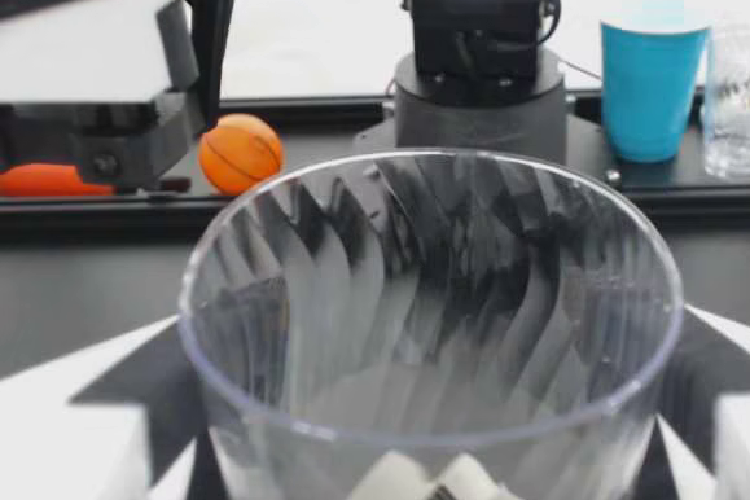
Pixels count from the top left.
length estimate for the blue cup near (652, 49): 12.3 cm
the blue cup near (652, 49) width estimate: 6.8 cm
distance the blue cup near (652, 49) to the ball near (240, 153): 31.2 cm
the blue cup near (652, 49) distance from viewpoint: 60.1 cm
